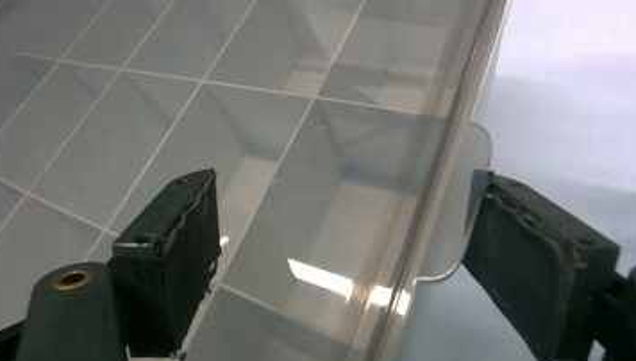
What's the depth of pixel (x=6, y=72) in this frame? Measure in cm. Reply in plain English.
I'd estimate 25.2 cm.
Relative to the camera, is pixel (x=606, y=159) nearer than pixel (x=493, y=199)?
No
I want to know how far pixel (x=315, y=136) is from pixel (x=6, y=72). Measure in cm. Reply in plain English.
Best guess: 23.6 cm.
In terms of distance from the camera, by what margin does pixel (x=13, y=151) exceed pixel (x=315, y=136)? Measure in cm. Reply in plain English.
That's about 5.2 cm.
